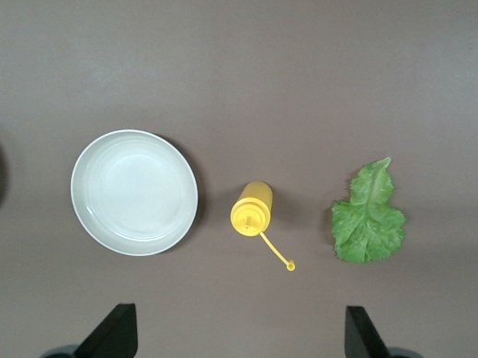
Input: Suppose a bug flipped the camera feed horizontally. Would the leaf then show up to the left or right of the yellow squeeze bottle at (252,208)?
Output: left
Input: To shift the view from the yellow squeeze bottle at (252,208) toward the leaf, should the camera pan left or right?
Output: right
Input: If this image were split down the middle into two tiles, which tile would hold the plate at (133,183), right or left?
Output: left
